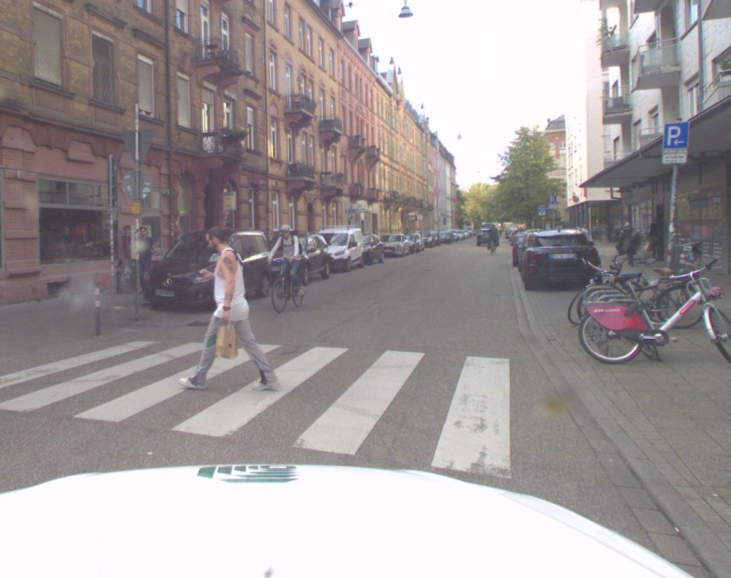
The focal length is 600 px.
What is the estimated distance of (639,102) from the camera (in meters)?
28.1

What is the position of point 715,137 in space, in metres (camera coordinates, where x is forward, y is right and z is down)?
(16.46, 8.11, -3.69)

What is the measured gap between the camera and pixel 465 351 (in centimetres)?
845

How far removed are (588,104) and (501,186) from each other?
72.5 ft

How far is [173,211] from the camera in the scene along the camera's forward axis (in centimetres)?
1989

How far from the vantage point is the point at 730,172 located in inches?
739

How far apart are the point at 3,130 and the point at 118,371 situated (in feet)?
29.0

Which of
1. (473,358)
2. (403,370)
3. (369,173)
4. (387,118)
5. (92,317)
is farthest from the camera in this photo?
(387,118)

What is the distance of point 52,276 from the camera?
14.1 meters

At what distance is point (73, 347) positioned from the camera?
8.57 meters

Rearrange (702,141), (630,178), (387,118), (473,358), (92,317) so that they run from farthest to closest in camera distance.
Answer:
1. (387,118)
2. (630,178)
3. (702,141)
4. (92,317)
5. (473,358)

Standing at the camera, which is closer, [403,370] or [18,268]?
[403,370]

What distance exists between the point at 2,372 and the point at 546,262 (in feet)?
44.4

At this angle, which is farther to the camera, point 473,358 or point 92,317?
point 92,317

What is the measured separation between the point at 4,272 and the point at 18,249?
702 mm

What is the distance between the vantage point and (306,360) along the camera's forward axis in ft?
24.6

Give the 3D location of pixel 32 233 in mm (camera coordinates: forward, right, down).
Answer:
(13269, -8119, -1279)

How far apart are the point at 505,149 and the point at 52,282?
6164cm

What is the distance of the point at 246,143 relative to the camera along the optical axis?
26.4 meters

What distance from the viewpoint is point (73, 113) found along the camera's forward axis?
14753mm

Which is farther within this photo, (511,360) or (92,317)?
(92,317)

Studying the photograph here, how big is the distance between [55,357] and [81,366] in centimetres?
90

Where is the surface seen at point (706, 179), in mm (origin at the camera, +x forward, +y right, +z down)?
(21391, 10214, -3487)
